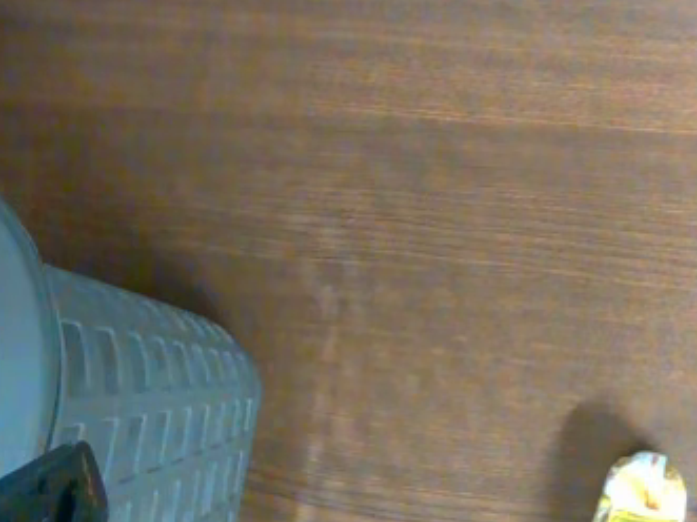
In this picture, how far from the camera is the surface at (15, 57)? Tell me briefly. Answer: Its depth is about 58.4cm.
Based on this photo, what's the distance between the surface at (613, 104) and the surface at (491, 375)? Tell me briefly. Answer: ~20.2cm
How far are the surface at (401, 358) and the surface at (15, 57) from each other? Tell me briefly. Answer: It's about 39.8cm.
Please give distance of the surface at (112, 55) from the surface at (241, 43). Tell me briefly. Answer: The distance is about 10.7cm.
